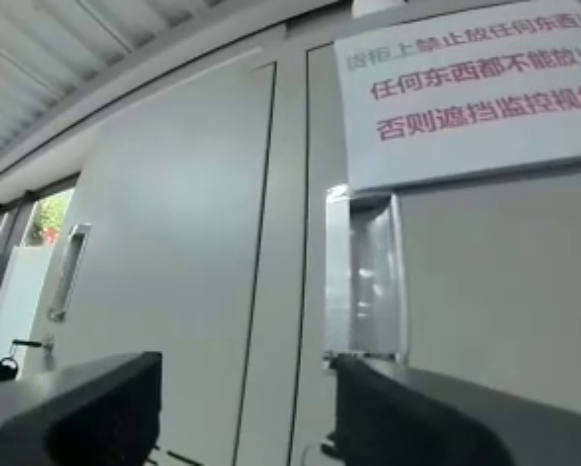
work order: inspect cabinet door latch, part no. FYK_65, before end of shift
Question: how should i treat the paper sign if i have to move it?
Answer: peel it off gently so it doesn't tear

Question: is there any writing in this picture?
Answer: yes, there's a white sign with chinese text on it.

Question: What's the 3D distance the spot at pixel (362, 60) to the handle at pixel (374, 279)?
Answer: about 0.171 m

Question: What is the distance between the camera and the spot at pixel (340, 210)?
Answer: about 0.180 m

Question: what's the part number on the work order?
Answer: FYK_65

Question: Tell me the distance from the viewpoint to the spot at pixel (139, 54).
Answer: about 1.239 m

Question: Is it the case that the spot at pixel (161, 312) lies farther from the camera than the handle at pixel (374, 279)?
Answer: yes

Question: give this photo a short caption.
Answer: looking up at grey cabinet doors

